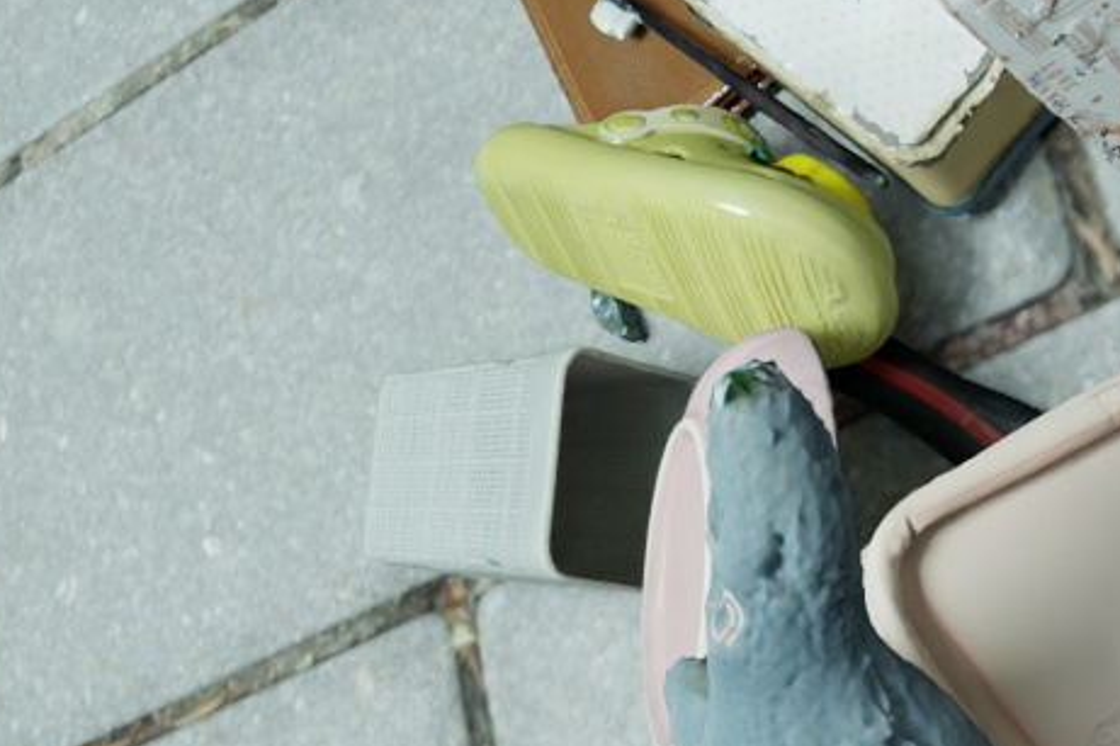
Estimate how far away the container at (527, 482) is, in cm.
89.9
